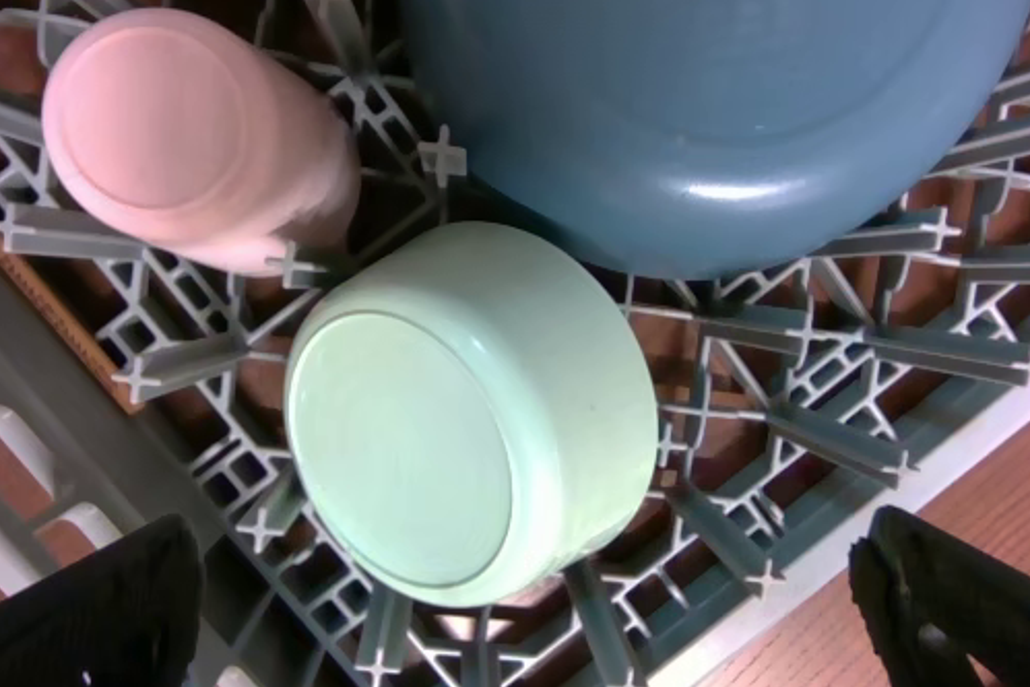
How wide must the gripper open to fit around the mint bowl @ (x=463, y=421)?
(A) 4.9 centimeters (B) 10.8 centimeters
B
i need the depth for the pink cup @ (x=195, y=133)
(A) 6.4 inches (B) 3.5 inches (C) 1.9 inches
A
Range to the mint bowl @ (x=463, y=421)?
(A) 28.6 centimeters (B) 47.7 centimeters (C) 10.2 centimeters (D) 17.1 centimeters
D
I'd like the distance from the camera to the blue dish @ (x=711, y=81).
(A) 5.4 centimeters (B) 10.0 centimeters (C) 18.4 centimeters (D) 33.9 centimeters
C
